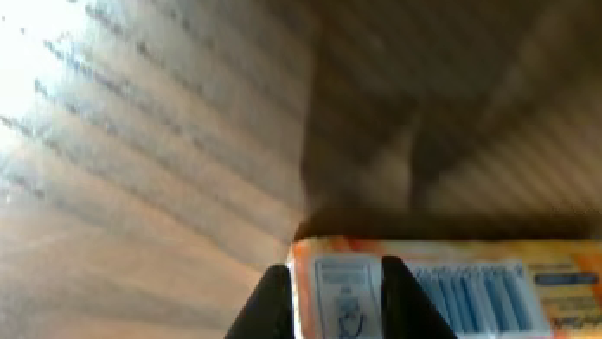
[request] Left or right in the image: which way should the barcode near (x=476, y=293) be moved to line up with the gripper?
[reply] left
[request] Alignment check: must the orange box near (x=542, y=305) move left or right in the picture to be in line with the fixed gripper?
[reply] left
